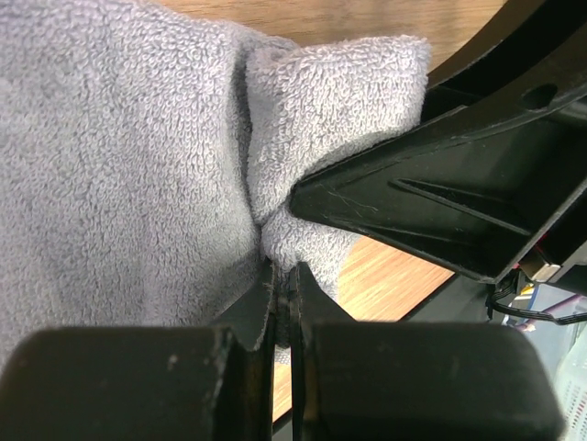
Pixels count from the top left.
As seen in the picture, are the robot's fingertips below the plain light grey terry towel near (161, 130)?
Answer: yes
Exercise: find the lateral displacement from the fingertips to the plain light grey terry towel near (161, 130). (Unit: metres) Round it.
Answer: 0.04 metres to the left
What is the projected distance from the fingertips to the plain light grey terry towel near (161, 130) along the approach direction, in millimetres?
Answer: 13 millimetres
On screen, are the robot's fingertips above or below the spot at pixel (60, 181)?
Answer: below
